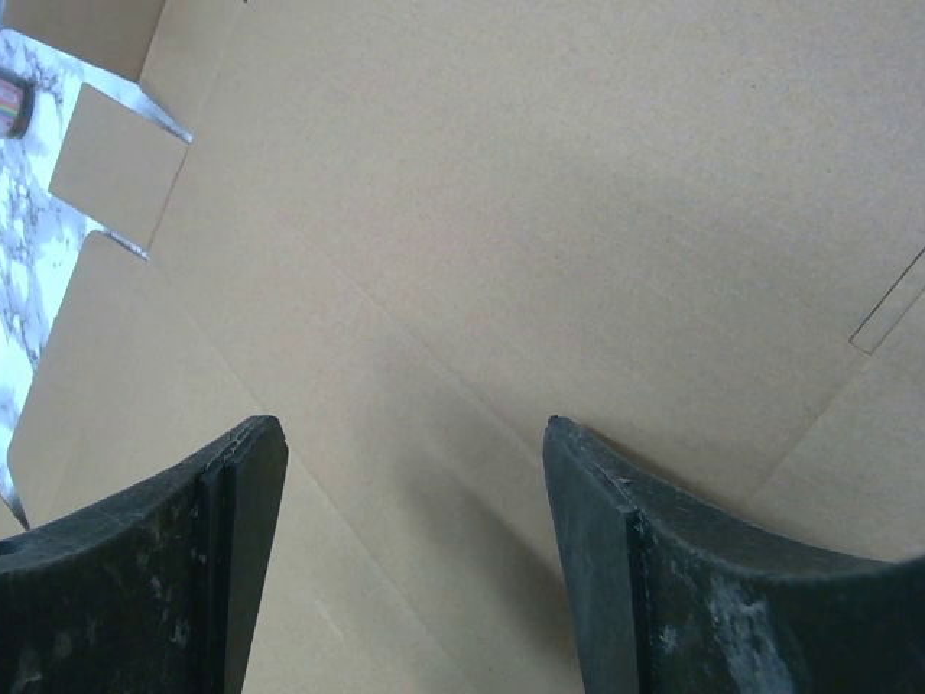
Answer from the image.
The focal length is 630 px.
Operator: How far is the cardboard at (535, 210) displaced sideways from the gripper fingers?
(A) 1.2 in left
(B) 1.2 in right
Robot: B
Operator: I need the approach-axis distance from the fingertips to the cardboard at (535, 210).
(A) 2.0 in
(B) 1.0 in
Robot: A
